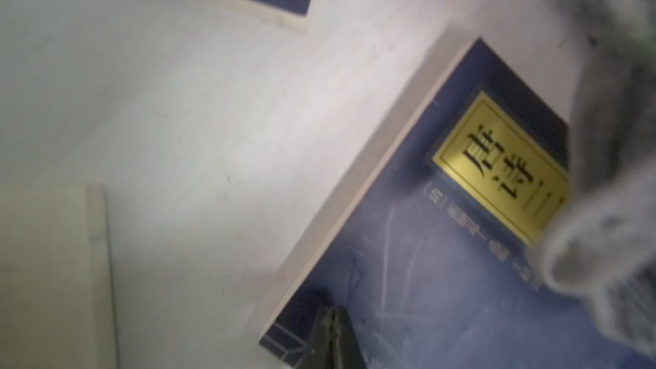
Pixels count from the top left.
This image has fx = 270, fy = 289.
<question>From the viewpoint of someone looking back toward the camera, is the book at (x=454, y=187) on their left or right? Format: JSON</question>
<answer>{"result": "left"}</answer>
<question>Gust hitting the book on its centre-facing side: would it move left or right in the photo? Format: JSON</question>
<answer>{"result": "right"}</answer>
